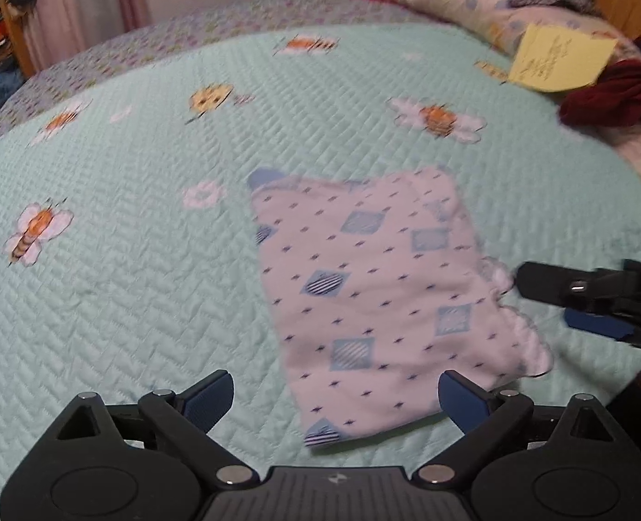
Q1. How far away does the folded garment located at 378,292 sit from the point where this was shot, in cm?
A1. 24.4 cm.

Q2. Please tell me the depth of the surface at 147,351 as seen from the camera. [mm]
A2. 249 mm.

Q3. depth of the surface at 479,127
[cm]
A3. 44.4 cm.

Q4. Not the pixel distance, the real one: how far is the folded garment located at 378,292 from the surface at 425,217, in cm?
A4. 8.9 cm.

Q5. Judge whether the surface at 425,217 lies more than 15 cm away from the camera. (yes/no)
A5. Yes.

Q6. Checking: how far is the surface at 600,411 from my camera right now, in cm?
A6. 6.6 cm.

